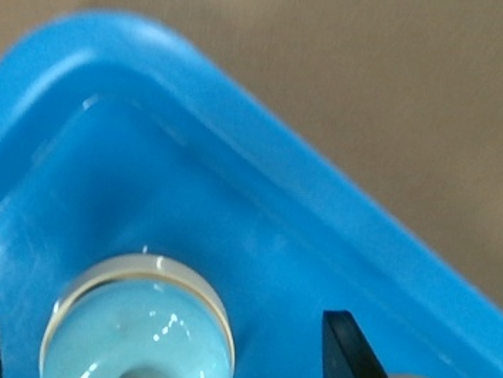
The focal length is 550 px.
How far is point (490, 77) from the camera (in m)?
0.195
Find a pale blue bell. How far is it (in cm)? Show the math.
Position in the image: (139, 357)
Edge pixels: (39, 357), (233, 357)
Apparent size = 233 − 39 = 194 px
True size ≈ 5.9 cm
Distance from the camera = focal length × true size ÷ apparent size = 550 × 5.9 ÷ 194 = 16.7 cm
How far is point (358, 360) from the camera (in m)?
0.121
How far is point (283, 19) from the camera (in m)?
0.187
